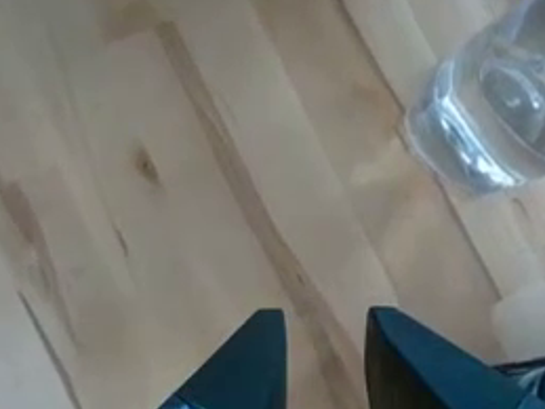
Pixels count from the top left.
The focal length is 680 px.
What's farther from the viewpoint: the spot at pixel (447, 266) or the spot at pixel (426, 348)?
spot at pixel (447, 266)
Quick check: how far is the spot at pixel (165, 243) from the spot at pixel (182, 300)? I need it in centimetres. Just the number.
3.1
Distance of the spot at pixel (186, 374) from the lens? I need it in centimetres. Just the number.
34.7
